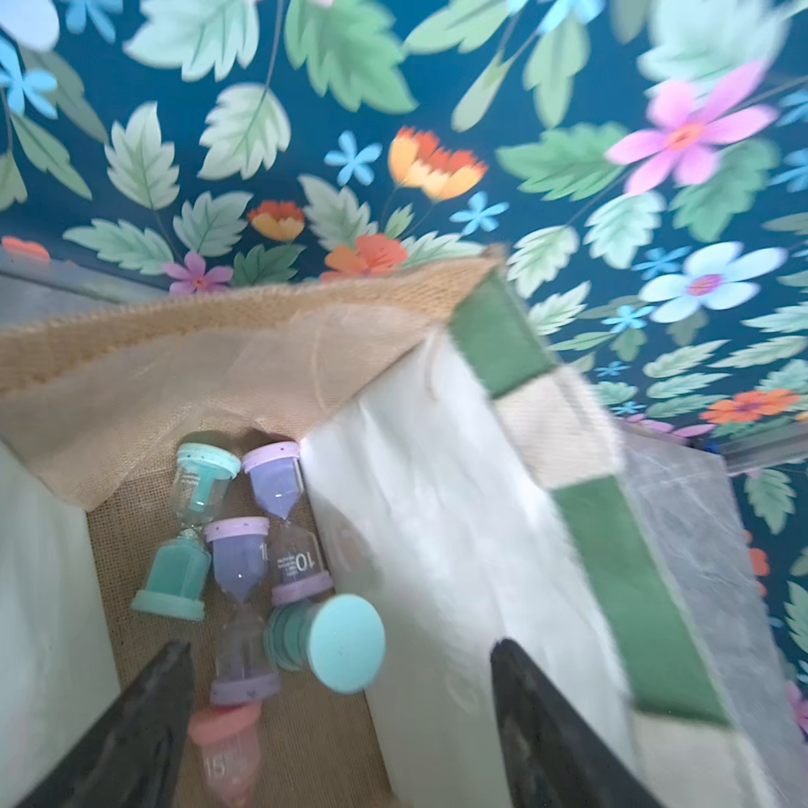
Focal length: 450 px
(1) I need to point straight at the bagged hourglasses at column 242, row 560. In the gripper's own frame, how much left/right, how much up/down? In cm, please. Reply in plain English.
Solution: The sideways and vertical offset from the gripper's axis to the bagged hourglasses at column 242, row 560 is 7.0 cm left and 12.8 cm down.
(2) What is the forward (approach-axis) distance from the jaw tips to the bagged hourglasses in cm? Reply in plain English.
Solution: In the pointing direction, the distance still to close between the jaws and the bagged hourglasses is 15.7 cm.
